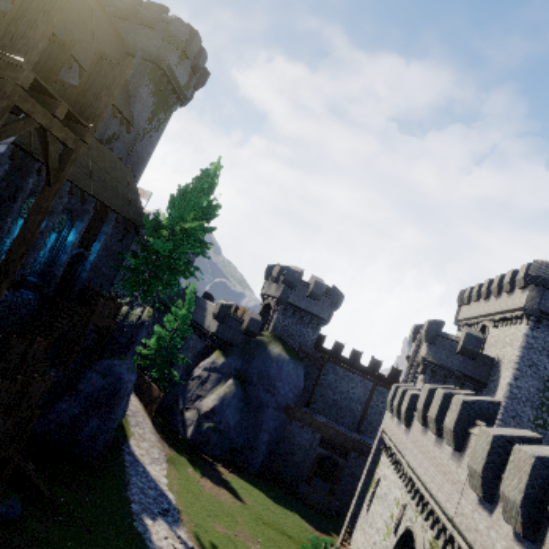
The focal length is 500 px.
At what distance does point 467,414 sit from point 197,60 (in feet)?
98.1

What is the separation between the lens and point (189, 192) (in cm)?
3252

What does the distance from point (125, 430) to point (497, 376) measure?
2745 cm

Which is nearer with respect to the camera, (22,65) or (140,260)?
(22,65)

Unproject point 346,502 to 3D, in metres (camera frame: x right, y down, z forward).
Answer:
(5.55, 18.25, 45.49)

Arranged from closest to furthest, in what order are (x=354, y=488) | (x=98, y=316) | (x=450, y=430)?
(x=450, y=430) < (x=98, y=316) < (x=354, y=488)

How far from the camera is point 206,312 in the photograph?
55.2m

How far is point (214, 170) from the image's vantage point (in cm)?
3829

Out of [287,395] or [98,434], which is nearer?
[98,434]

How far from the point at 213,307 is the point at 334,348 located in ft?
43.5

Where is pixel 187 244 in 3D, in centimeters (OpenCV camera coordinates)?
(-555, -199, 3126)

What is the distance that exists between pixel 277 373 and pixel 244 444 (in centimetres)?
667

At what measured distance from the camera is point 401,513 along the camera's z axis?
2662cm

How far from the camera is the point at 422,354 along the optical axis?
151ft

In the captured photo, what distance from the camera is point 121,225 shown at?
31950 millimetres

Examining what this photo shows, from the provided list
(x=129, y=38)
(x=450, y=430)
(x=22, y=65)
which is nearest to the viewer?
(x=22, y=65)

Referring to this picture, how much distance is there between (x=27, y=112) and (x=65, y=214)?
16.5m

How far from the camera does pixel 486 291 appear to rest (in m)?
49.0

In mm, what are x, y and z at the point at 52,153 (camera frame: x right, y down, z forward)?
(-5374, -2925, 11354)

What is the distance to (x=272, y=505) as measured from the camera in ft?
127

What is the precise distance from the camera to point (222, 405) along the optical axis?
1756 inches

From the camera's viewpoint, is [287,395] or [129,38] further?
[287,395]

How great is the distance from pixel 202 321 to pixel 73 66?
35104mm
